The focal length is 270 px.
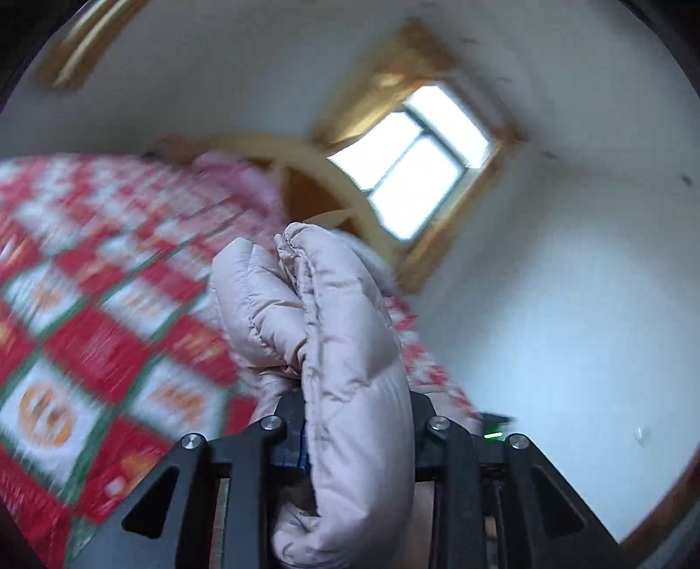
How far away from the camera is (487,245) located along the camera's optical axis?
7.400 ft

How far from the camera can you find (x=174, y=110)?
1.27 metres

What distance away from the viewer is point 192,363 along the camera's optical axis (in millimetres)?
212

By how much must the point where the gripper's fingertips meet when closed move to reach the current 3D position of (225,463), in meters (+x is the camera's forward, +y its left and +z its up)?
(-0.070, 0.036, -0.012)

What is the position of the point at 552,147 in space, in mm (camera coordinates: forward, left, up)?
(1771, -1980, 1506)

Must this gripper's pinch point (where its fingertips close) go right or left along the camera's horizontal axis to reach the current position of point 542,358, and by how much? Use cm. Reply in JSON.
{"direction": "right", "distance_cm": 123.4}

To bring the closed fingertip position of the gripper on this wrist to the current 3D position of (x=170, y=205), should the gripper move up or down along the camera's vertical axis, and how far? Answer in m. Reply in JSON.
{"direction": "up", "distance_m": 0.262}

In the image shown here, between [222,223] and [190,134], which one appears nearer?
[222,223]

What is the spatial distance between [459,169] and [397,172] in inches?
23.78

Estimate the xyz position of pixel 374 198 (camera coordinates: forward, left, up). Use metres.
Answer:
(2.015, -0.182, 0.803)

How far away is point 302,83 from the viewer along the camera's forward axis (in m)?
1.46

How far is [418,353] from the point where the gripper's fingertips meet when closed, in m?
0.90

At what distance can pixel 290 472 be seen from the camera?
2.46 inches

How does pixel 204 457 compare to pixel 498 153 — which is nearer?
pixel 204 457

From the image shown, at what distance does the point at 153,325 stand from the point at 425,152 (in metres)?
2.27

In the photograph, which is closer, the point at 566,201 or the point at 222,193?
the point at 222,193

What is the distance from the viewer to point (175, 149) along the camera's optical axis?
124.5 cm

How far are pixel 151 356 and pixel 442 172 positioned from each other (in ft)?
7.83

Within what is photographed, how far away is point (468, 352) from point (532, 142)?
2.19 metres

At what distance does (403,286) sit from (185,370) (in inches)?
80.55

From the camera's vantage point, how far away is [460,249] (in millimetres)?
2202

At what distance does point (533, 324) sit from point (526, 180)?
152.1cm

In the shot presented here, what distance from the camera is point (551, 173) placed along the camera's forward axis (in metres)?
1.91

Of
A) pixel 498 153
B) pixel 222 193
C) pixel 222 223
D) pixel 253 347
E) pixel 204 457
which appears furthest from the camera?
pixel 498 153

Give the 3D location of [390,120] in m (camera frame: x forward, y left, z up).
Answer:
(1.768, -0.303, 1.413)

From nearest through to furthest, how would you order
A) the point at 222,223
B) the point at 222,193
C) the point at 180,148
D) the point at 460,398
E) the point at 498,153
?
the point at 222,223, the point at 460,398, the point at 222,193, the point at 180,148, the point at 498,153

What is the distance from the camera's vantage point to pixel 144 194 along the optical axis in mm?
453
